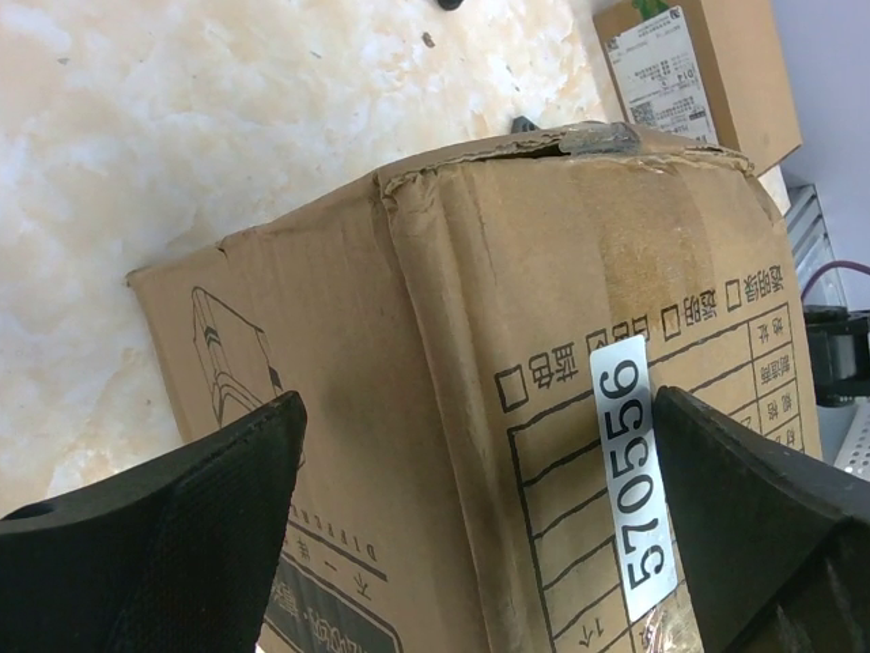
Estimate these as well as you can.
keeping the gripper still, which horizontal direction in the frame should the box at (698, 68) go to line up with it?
Left
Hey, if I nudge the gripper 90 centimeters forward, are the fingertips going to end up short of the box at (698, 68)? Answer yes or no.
No
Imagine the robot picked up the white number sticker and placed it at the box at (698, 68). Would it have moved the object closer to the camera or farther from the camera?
Farther
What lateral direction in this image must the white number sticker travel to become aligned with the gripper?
Left
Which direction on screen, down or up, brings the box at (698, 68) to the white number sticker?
Down
